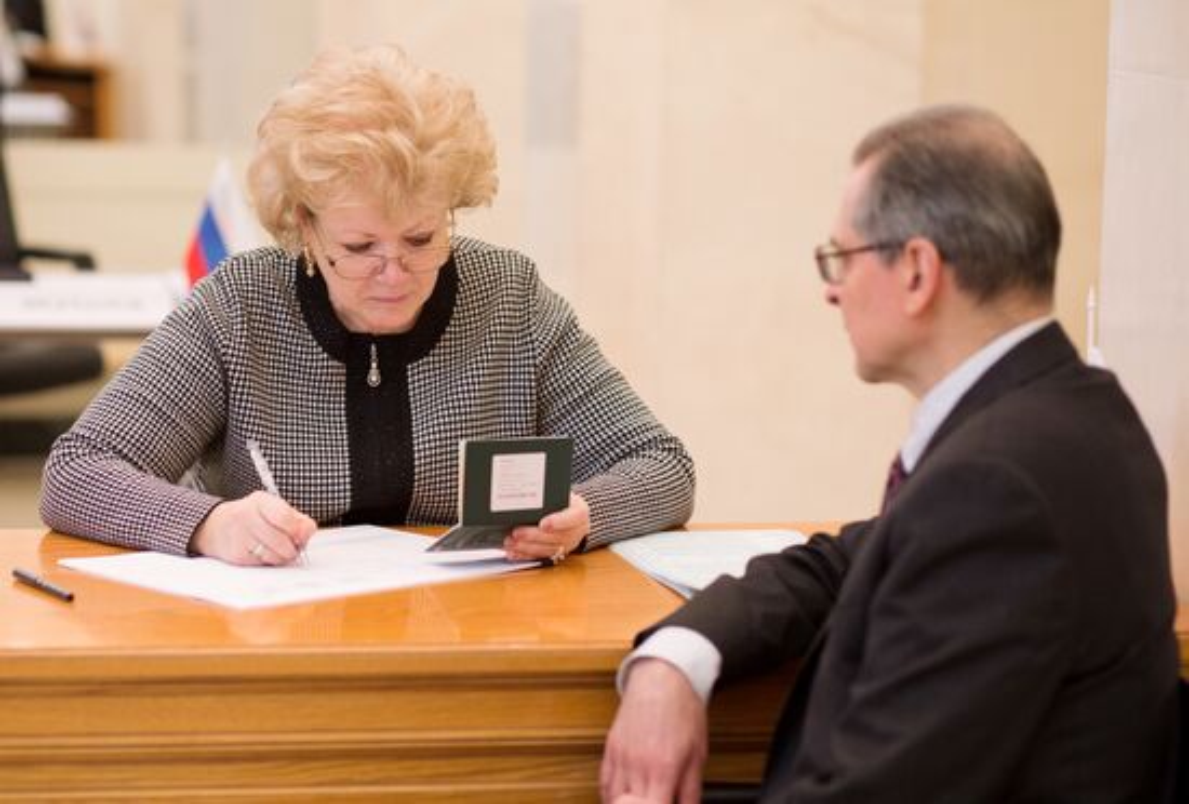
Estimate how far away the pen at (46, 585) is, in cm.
256.8
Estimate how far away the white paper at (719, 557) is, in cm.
288.3
